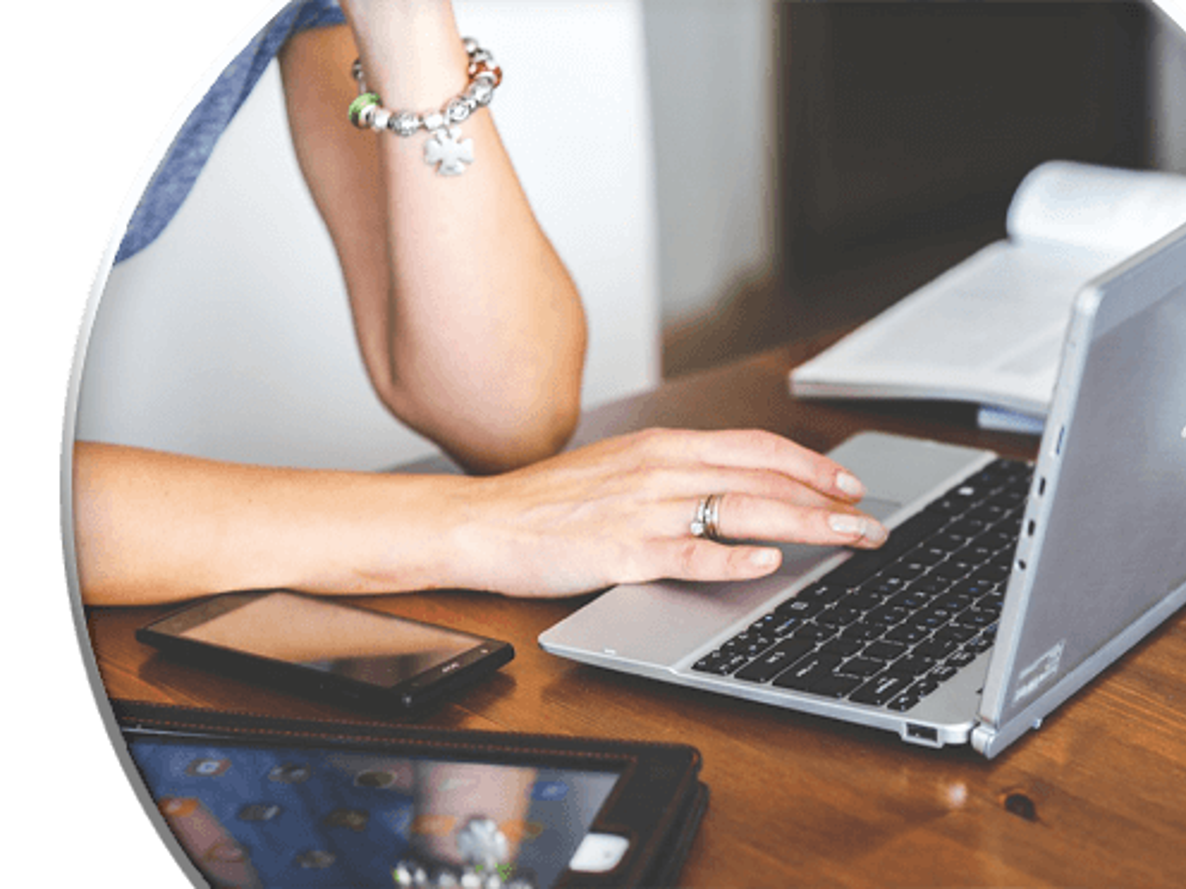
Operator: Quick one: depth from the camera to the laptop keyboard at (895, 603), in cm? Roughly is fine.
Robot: Roughly 71 cm from the viewpoint.
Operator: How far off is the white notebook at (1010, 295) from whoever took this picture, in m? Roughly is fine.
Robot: About 1.01 m from the camera.
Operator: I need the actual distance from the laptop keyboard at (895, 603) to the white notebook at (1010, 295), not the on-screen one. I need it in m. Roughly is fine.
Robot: Just about 0.33 m.
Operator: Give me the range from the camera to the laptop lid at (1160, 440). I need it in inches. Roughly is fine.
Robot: It's roughly 25 in from the lens.
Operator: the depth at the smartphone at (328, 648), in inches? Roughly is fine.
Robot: It's 27 in away.
